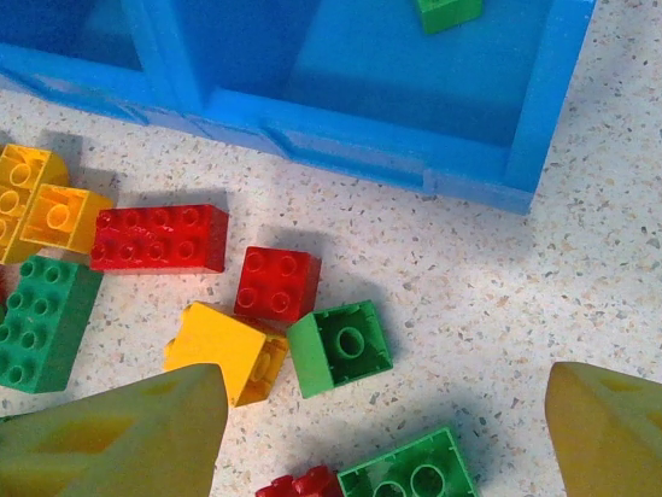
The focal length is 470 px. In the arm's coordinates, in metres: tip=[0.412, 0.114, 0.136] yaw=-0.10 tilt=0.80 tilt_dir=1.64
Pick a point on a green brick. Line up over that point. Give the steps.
Green brick: pixel (40, 334)
Where the gripper would land: (430, 377)
Error right in the picture ≈ -0.185 m
Error up in the picture ≈ 0.020 m
Picture right, in the arm's axes = (cos(yaw), sin(yaw)) = (cos(-0.10), sin(-0.10)) = (0.995, -0.100)
Picture up, in the arm's axes = (-sin(yaw), cos(yaw)) = (0.100, 0.995)
Move = error right × picture right + error up × picture up = -0.185 × (0.995, -0.100) + 0.020 × (0.100, 0.995) = (-0.182, 0.038) m
Target = tip + move = (0.412, 0.114) + (-0.182, 0.038) = (0.230, 0.152) m
Length of the move = √((-0.182)² + 0.038²) = 0.186 m
Lined up already (within 0.02 m)? 0.186 ≥ 0.02, so no
